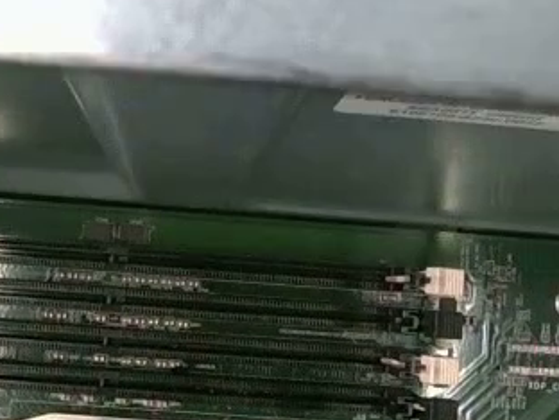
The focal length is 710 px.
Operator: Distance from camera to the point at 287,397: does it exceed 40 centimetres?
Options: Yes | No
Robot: No
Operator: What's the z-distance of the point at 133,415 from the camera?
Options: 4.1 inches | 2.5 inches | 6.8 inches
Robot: 6.8 inches
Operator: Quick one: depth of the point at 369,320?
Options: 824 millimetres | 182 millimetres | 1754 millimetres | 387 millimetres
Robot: 182 millimetres
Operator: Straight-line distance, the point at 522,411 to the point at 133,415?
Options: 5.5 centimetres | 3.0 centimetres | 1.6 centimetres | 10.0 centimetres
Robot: 10.0 centimetres
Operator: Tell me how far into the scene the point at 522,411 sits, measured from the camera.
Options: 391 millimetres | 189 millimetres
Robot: 189 millimetres
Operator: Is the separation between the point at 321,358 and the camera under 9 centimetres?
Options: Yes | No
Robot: No
